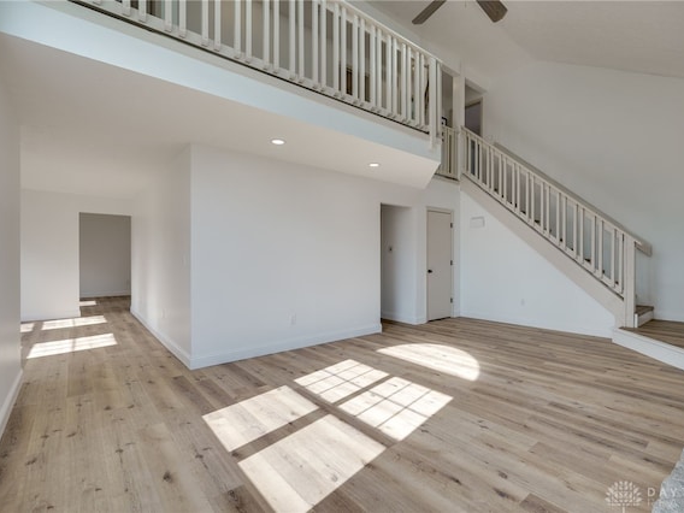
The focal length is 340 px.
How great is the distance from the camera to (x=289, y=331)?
173 inches

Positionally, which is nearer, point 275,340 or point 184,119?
point 184,119

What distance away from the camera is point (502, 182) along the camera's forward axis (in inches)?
256

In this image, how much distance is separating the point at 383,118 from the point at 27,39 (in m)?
2.80

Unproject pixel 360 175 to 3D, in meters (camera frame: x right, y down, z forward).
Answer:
(0.28, -1.19, 5.02)

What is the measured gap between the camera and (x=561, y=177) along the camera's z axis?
6285 mm

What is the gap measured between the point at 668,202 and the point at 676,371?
3.10 m

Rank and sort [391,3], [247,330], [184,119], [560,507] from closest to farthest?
[560,507], [184,119], [247,330], [391,3]

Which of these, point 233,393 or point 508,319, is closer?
point 233,393

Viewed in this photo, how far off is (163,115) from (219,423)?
2507 mm

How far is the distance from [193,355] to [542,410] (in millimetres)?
3289

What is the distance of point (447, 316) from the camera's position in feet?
20.9

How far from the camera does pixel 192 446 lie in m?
2.23

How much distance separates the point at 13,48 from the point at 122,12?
24.9 inches

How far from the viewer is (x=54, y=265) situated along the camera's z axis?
6559mm

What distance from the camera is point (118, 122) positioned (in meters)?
3.11

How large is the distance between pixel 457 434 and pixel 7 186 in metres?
3.74

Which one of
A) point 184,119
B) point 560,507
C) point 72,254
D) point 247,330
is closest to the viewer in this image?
point 560,507

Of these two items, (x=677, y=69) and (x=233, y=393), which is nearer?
(x=233, y=393)

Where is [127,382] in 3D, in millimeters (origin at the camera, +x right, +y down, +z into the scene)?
(-2042, 1198, 3356)

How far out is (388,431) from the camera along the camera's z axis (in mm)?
2365

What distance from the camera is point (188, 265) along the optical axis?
3.76m

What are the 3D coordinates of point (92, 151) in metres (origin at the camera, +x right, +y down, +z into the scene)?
(-2.83, -1.20, 4.02)
